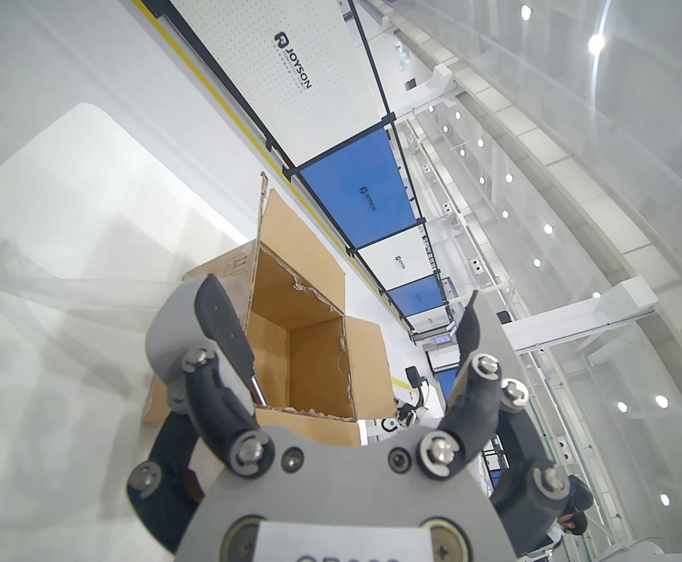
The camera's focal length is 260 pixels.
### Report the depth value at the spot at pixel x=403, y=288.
Roughly 15.1ft.

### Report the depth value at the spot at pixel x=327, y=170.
Roughly 8.7ft.

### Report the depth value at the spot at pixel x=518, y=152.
Roughly 18.4ft.

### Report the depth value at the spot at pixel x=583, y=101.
Roughly 12.9ft.

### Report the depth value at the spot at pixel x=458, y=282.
Roughly 21.5ft.

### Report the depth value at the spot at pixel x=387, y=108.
Roughly 7.2ft.

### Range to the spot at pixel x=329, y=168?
Roughly 8.6ft.

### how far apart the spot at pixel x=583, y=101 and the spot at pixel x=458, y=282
Roughly 13.9ft.

